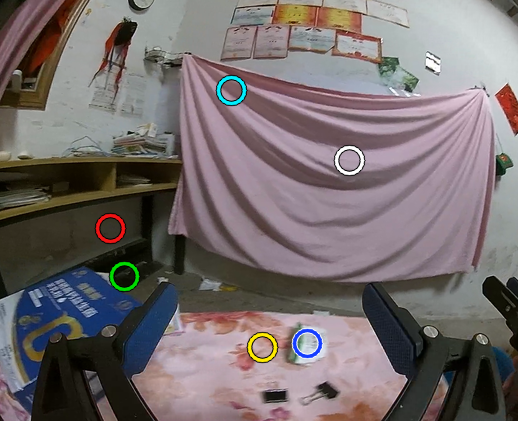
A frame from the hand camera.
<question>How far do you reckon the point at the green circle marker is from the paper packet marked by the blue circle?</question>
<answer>~50.7 inches</answer>
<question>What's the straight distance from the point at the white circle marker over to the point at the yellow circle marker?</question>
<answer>~37.1 inches</answer>
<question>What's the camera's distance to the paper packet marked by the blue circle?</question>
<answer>~10.1 inches</answer>
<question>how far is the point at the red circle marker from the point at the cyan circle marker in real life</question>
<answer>~41.0 inches</answer>
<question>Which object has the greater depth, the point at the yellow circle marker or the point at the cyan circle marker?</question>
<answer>The point at the cyan circle marker</answer>
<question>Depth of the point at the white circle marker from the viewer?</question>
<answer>~38.6 inches</answer>
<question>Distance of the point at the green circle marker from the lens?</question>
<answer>~45.0 inches</answer>
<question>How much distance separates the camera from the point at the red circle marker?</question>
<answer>~42.6 inches</answer>
